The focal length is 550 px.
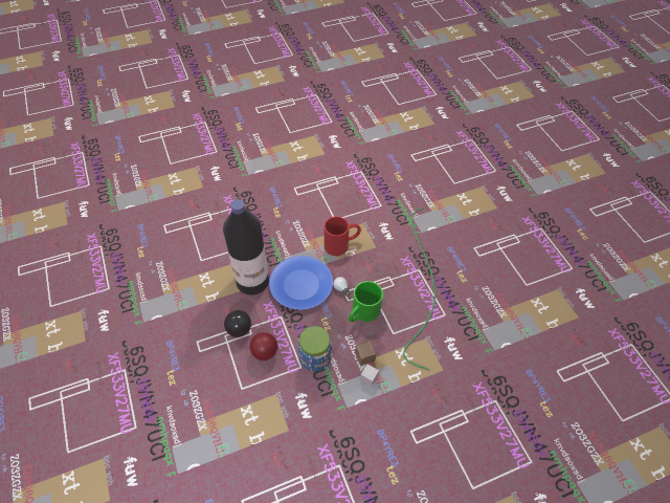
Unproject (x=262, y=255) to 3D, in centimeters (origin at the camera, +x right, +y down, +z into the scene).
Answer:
(-17.7, 0.9, 135.0)

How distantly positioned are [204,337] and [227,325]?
0.09 metres

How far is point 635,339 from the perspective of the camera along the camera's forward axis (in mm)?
1390

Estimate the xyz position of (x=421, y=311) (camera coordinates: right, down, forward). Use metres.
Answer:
(0.223, 0.155, 1.428)

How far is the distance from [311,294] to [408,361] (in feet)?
0.99

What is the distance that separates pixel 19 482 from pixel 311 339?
68.5cm

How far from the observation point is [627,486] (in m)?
1.18

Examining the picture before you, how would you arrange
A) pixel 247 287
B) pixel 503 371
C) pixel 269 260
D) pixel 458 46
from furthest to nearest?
pixel 458 46 → pixel 269 260 → pixel 247 287 → pixel 503 371

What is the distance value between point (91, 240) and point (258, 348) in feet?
2.02

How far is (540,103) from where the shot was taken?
6.290 ft

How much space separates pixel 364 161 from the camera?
5.709 feet

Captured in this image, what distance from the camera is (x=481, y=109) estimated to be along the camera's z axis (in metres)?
1.89

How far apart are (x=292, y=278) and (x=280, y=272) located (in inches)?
1.43

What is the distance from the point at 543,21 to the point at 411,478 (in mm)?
1861

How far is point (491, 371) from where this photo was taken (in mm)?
1334

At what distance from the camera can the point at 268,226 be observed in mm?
1583

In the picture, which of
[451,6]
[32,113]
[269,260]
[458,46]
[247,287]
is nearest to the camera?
[247,287]

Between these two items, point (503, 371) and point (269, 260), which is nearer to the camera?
point (503, 371)

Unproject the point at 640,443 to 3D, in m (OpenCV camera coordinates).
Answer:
(0.682, 0.429, 1.238)

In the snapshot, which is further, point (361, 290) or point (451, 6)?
point (451, 6)

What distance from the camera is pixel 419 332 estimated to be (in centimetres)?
138.8

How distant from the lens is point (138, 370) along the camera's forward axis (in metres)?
1.32
